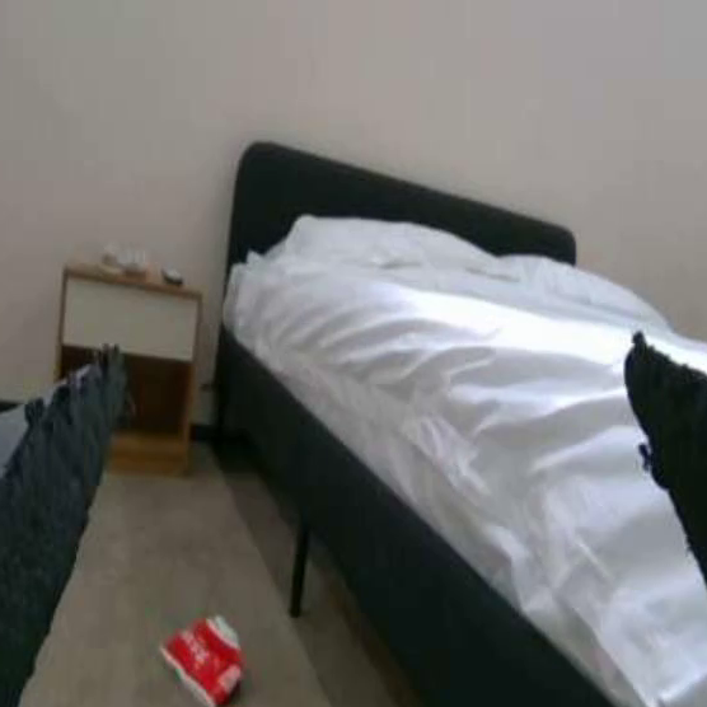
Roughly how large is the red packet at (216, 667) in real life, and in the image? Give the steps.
Real size ≈ 13.9 cm
Opposite edges: (187, 630), (235, 691)
Size in the image = sqrt((235 - 187)^2 + (691 - 630)^2) = 78 px
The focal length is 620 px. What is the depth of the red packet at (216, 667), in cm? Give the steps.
Depth = focal length * real size / size in the image = 620 * 13.9 / 78 = 110.5 cm
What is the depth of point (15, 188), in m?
1.94
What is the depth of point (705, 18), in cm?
272.8
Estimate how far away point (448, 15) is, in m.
2.33
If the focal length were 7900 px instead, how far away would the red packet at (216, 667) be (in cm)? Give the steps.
Depth = focal length * real size / size in the image = 7900 * 13.9 / 78 = 1407.8 cm
